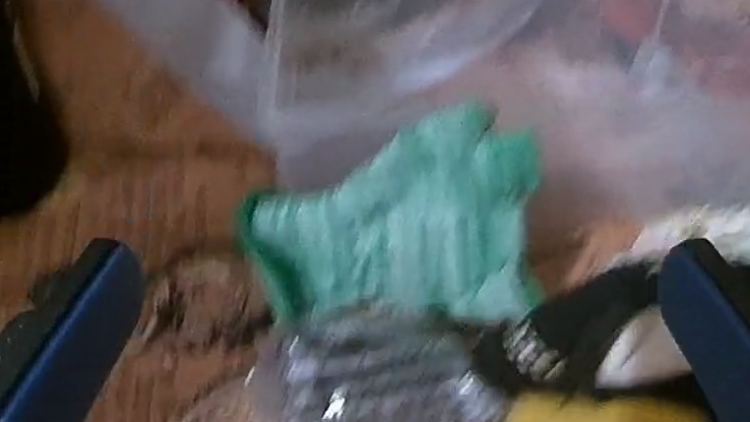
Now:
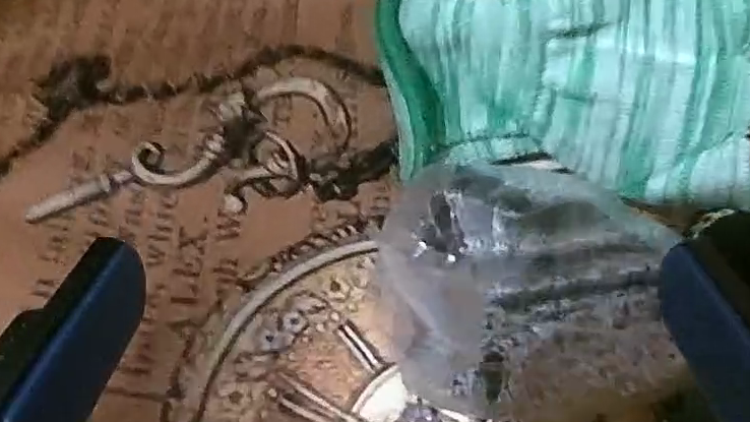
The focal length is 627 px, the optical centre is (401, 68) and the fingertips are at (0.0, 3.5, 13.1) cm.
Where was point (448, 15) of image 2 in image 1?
[283, 218]
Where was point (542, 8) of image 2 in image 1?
[342, 202]
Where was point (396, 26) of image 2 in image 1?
[251, 232]
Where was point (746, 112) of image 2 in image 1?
[509, 246]
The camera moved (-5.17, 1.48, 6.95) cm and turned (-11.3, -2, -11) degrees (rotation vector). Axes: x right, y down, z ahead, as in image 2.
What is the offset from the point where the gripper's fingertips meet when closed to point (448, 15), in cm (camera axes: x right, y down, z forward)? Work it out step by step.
Same point in image 1: (283, 218)
Lens distortion: small
Without the rotation = (283, 218) rotated by (11.3, 2, 11) degrees = (294, 70)
Parallax in x = 294 − 448 = -154 px
Pixels from centre = 294 − 401 = -107 px
Depth = (focal length × move right − pixels from centre × move ahead) / parallax = (627 × (-5.17) − (-107) × 6.95) / (-154) = (-3241.59 − (-743.65)) / (-154) = -2497.94 / (-154) = 16.2 cm
Right of the camera = (x − centre x) × depth / focal length = (448 − 401) × 16.2 / 627 = 1.2 cm
Down from the camera = (y − centre y) × depth / focal length = (15 − 68) × 16.2 / 627 = -1.4 cm
From the fingertips = (right, down, depth) − fingertips = (1.2, -1.4, 16.2) − (0.0, 3.5, 13.1) = (1.2, -4.9, 3.1) cm
If I closed now, would that point be between the fingertips? no
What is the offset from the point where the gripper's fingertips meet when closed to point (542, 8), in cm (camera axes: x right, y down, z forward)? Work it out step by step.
Same point in image 1: (342, 202)
Lens distortion: small
Without the rotation = (342, 202) rotated by (11.3, 2, 11) degrees = (353, 66)
Parallax in x = 353 − 542 = -189 px
Pixels from centre = 353 − 401 = -48 px
Depth = (focal length × move right − pixels from centre × move ahead) / parallax = (627 × (-5.17) − (-48) × 6.95) / (-189) = (-3241.59 − (-333.6)) / (-189) = -2907.99 / (-189) = 15.4 cm
Right of the camera = (x − centre x) × depth / focal length = (542 − 401) × 15.4 / 627 = 3.5 cm
Down from the camera = (y − centre y) × depth / focal length = (8 − 68) × 15.4 / 627 = -1.5 cm
From the fingertips = (right, down, depth) − fingertips = (3.5, -1.5, 15.4) − (0.0, 3.5, 13.1) = (3.5, -5.0, 2.3) cm
If I closed now, would that point be between the fingertips? no
